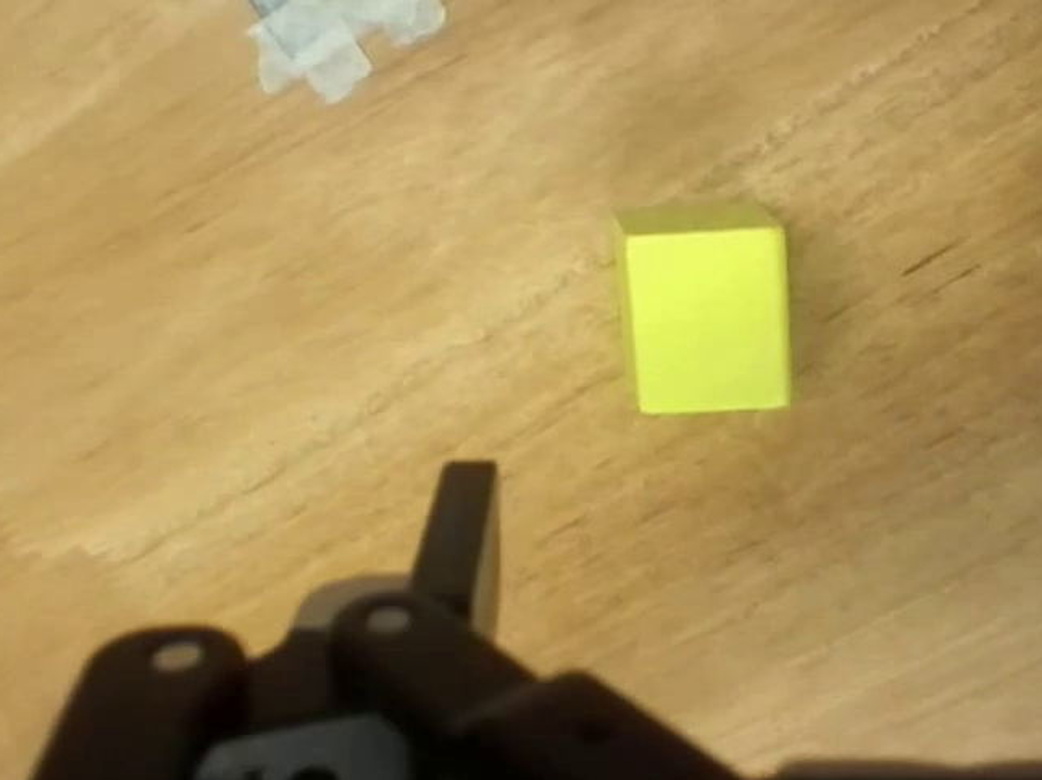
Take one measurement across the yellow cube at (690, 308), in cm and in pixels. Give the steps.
Actual span ≈ 2.9 cm
Endpoints: (627, 312), (789, 304)
Apparent span = √((789 − 627)² + (312 − 304)²) = 162 px
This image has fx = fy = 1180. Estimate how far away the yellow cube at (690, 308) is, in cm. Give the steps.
Distance from the camera = focal length × actual span ÷ apparent span = 1180 × 2.9 ÷ 162 = 21.1 cm
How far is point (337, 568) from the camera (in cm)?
27.2
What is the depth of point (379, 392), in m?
0.256
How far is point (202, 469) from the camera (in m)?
0.268
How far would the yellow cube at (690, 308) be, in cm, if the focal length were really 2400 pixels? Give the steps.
Distance from the camera = focal length × actual span ÷ apparent span = 2400 × 2.9 ÷ 162 = 43.0 cm
